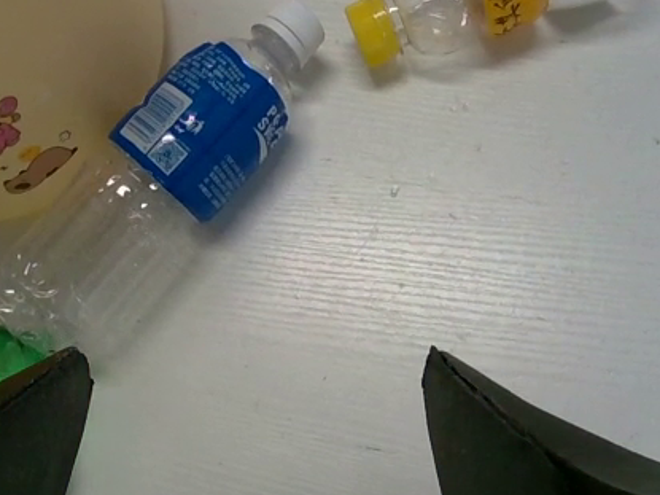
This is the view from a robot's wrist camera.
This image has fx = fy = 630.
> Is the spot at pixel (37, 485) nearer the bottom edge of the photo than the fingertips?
Yes.
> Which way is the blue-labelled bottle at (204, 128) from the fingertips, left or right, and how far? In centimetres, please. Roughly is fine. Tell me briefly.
3 centimeters left.
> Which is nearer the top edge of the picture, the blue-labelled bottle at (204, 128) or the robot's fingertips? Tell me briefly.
The blue-labelled bottle at (204, 128) is nearer the top of the picture than the robot's fingertips.
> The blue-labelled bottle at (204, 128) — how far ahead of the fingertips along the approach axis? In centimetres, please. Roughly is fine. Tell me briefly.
Roughly 15 centimeters.
